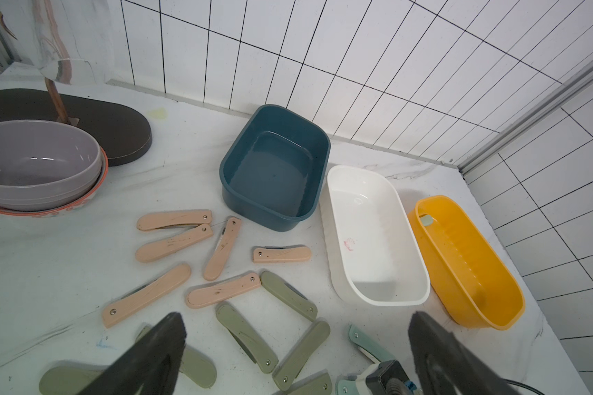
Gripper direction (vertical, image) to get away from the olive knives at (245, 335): up.
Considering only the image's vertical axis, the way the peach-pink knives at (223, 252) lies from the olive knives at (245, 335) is up.
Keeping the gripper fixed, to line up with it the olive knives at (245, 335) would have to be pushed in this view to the right.
